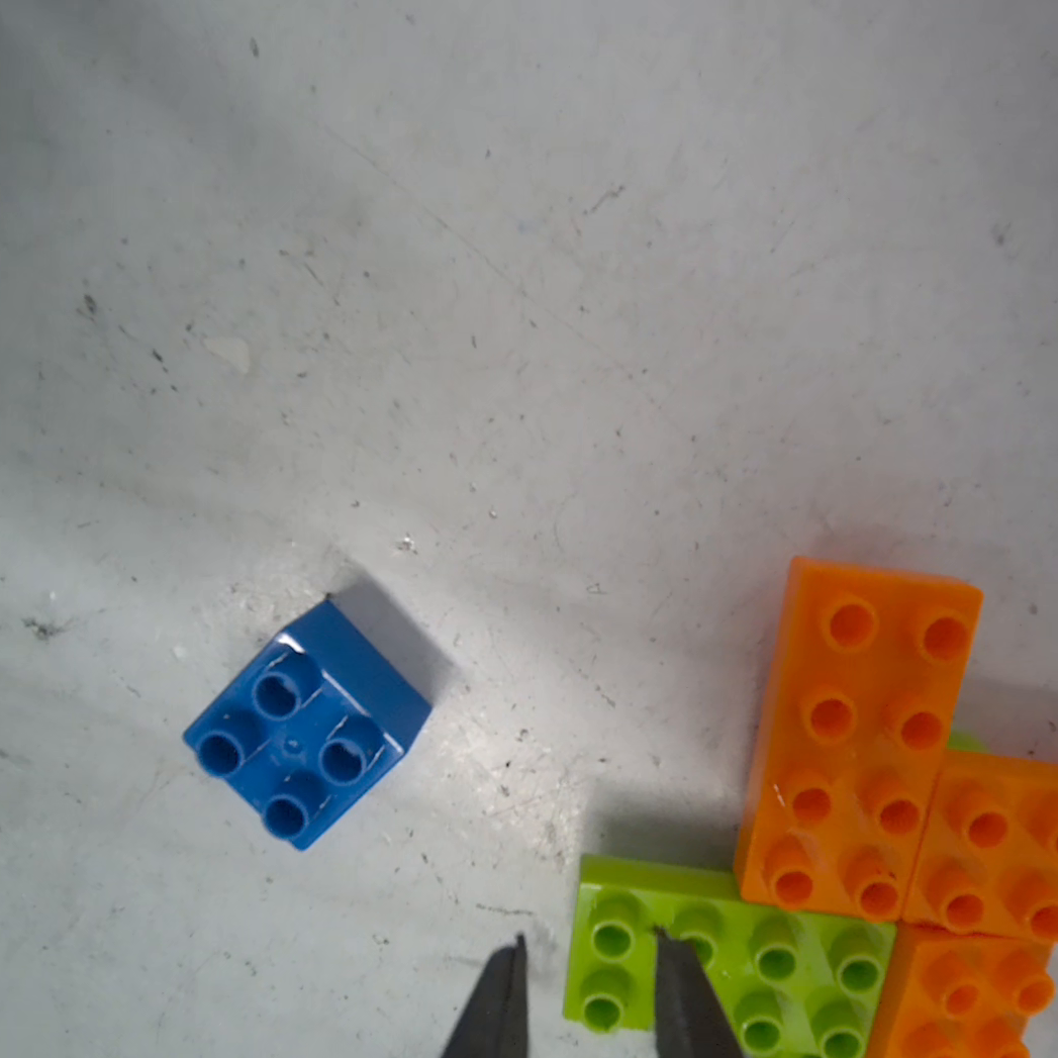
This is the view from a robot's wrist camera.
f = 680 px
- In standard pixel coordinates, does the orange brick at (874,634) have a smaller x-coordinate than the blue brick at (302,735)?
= no
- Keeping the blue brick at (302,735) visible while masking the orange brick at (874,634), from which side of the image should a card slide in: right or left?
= right
